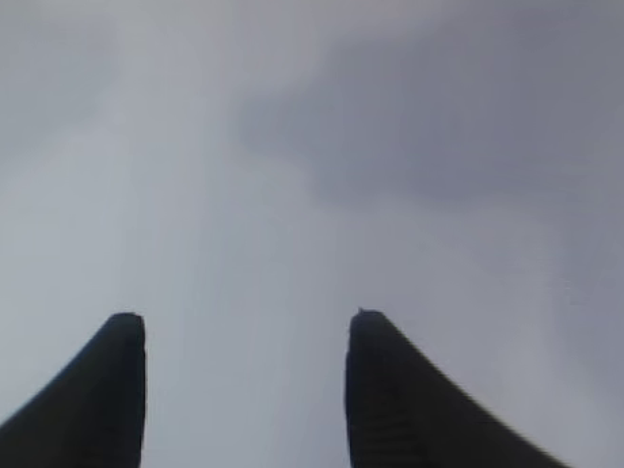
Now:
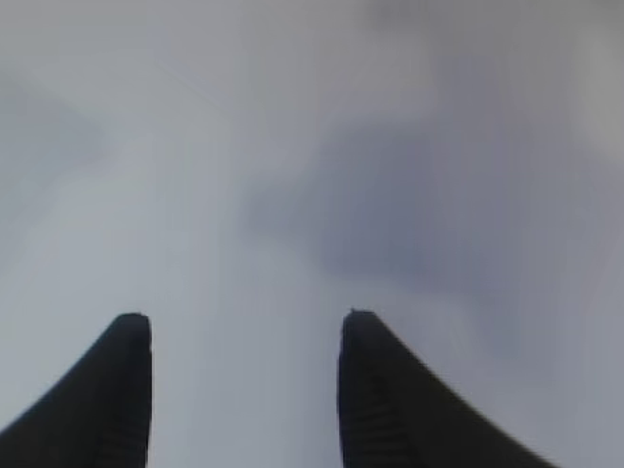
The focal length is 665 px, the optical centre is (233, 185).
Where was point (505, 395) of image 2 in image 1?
[516, 254]
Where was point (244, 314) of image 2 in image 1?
[248, 168]
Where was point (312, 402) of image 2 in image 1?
[317, 258]
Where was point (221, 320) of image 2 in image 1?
[224, 175]
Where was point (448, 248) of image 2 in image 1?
[468, 102]
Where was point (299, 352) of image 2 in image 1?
[304, 208]
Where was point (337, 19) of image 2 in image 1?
out of view
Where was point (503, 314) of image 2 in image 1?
[522, 171]
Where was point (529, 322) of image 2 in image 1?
[548, 180]
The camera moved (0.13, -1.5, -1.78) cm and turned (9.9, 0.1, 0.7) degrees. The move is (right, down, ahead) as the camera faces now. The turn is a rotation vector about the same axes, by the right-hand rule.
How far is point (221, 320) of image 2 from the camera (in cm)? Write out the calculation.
In image 1: (224, 175)
Lens distortion: small
Without the rotation = (224, 175) rotated by (-9.9, -0.1, -0.7) degrees = (223, 291)
Disparity in y = 291 − 320 = -29 px
Pixels from centre = 291 − 185 = 106 px
Depth = (focal length × move down − pixels from centre × move ahead) / disparity = (665 × (-1.5) − 106 × (-1.78)) / (-29) = (-997.5 − (-188.68)) / (-29) = -808.82 / (-29) = 27.9 cm
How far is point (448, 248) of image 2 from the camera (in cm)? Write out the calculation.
In image 1: (468, 102)
Lens distortion: small
Without the rotation = (468, 102) rotated by (-9.9, -0.1, -0.7) degrees = (465, 215)
Disparity in y = 215 − 248 = -33 px
Pixels from centre = 215 − 185 = 30 px
Depth = (focal length × move down − pixels from centre × move ahead) / disparity = (665 × (-1.5) − 30 × (-1.78)) / (-33) = (-997.5 − (-53.4)) / (-33) = -944.1 / (-33) = 28.6 cm
